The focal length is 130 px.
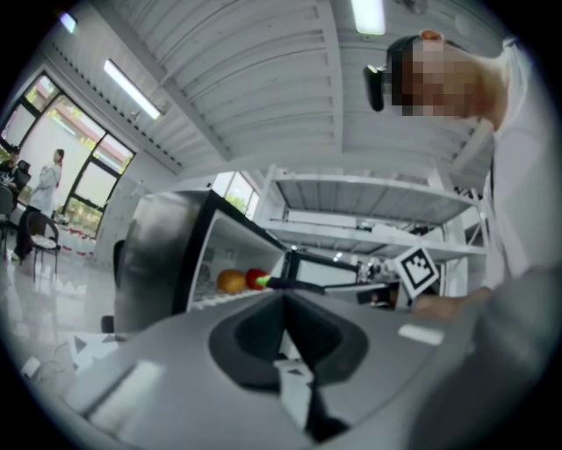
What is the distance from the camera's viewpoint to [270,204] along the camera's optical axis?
5455mm

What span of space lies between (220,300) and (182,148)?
339.4cm

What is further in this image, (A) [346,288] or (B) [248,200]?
(B) [248,200]

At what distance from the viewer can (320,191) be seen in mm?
1133

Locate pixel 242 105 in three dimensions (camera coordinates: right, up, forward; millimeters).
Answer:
(-515, 1563, 1356)

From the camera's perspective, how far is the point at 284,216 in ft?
5.18

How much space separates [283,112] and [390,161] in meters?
1.56

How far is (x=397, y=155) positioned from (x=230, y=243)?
2.28m

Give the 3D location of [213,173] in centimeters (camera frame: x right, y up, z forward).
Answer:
(-151.7, 114.0, 265.2)

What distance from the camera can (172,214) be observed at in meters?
0.17

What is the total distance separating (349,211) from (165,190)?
4.00 m

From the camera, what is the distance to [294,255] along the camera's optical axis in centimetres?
50.3

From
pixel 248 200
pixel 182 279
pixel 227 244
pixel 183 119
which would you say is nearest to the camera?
pixel 182 279

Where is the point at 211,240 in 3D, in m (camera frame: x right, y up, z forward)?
(-0.238, -0.053, 0.413)

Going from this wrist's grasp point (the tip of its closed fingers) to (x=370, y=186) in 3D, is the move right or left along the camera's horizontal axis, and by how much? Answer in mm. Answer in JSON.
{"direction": "right", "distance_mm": 669}

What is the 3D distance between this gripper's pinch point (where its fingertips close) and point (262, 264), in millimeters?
420

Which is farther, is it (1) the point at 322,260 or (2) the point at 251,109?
(2) the point at 251,109

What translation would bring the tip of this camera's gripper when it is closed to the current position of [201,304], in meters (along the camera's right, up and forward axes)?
(-0.146, -0.083, 0.076)

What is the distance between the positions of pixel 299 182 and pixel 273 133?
1.22 m

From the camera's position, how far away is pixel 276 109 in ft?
4.47

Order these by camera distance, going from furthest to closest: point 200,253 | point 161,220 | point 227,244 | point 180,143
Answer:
point 180,143, point 227,244, point 161,220, point 200,253

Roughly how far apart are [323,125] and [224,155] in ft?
5.79

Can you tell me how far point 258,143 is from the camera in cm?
198.4

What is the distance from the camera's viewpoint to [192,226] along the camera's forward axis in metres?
0.15

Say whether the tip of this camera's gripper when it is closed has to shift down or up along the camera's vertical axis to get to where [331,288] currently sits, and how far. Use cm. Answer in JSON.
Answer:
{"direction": "down", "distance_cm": 5.5}

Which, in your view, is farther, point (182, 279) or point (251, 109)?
point (251, 109)

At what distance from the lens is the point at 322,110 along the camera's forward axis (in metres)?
1.25
